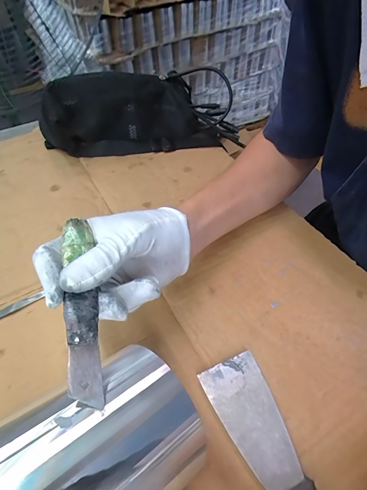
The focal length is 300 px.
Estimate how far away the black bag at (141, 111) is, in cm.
45.0
